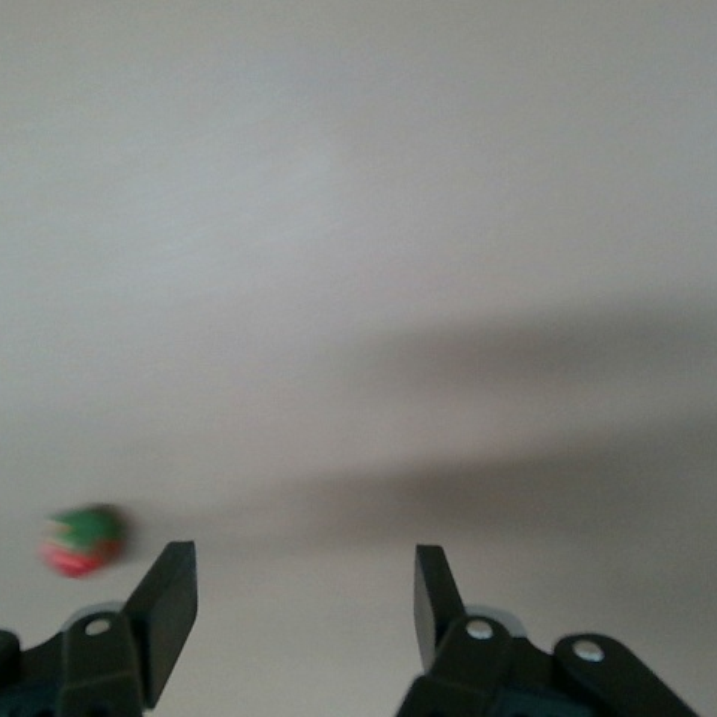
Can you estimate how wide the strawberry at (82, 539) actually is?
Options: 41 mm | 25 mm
41 mm
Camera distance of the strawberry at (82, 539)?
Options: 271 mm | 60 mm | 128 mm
271 mm
